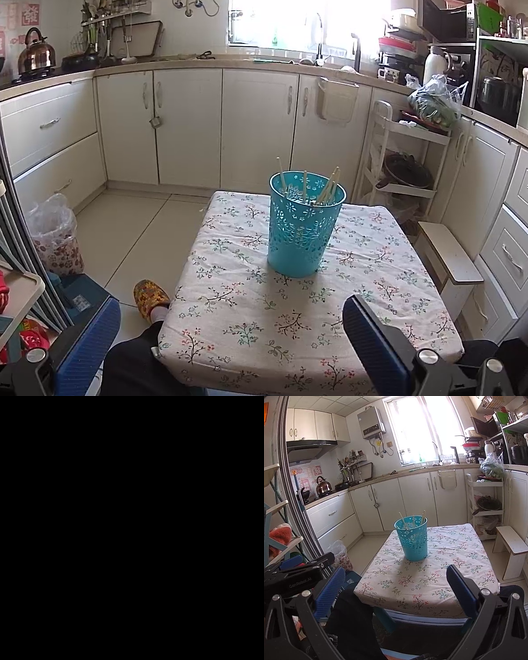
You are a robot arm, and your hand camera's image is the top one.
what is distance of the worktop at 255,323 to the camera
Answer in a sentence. I'd estimate 39.3 cm.
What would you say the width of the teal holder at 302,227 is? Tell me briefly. Somewhere near 11.0 cm.
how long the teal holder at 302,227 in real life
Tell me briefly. 19.3 cm, roughly.
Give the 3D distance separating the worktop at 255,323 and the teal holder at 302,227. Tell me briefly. Looks like 16.4 cm.
